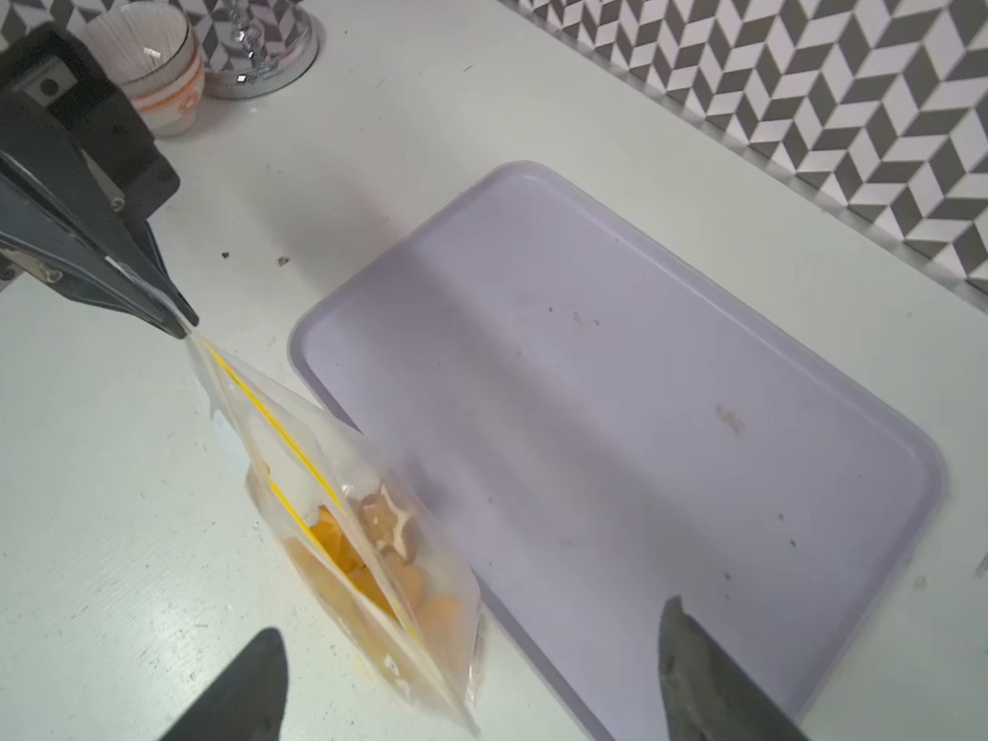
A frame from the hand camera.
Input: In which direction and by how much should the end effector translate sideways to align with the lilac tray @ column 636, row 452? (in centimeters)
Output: Right by 13.9 cm.
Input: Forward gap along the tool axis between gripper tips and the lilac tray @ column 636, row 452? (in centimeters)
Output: ~21.6 cm.
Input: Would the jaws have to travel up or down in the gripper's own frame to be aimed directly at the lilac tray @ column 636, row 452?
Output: Down.
